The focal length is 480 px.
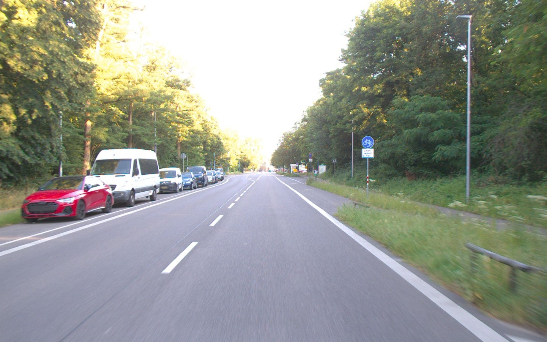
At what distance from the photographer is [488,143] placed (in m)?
27.9

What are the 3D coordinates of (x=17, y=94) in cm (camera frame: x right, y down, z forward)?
(-1250, -357, 2350)

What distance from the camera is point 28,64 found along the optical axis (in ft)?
69.0

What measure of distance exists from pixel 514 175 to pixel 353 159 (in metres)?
28.3

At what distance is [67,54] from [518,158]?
2239 cm

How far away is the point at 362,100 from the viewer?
131 feet

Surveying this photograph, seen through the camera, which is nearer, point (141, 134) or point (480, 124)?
point (480, 124)

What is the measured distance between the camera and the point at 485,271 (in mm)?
5687

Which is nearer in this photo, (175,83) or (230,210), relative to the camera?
(230,210)

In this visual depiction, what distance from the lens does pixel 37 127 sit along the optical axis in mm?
24427

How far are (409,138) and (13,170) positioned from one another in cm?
2549

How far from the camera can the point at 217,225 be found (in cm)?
1235

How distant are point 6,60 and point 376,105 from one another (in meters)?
26.5

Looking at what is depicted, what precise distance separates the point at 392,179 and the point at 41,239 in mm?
30176

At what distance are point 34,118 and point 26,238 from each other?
1508 centimetres

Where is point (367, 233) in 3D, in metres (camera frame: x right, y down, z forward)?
(2.24, 1.42, 11.45)

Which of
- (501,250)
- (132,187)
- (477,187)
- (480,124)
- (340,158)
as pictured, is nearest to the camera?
(501,250)

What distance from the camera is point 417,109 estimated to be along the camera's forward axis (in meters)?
31.9

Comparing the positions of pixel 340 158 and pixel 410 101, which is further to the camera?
pixel 340 158

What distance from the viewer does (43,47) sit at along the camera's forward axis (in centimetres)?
2158

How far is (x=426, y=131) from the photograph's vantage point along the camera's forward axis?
104ft

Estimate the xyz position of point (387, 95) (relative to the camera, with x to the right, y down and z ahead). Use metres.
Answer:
(9.86, -6.23, 41.23)

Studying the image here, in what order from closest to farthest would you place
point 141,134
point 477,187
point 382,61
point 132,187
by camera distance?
point 132,187
point 477,187
point 382,61
point 141,134
